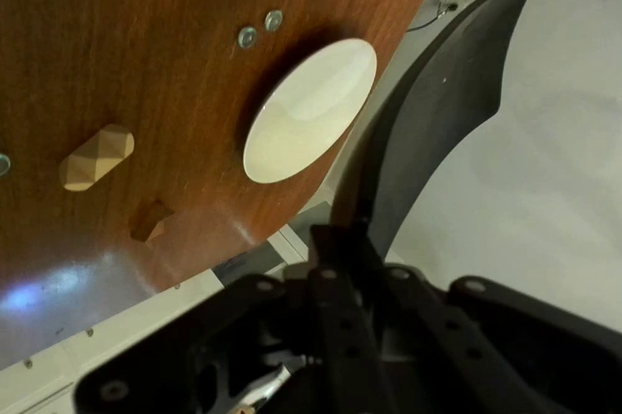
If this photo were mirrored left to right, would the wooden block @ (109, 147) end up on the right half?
yes
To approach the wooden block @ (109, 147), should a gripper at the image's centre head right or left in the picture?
left
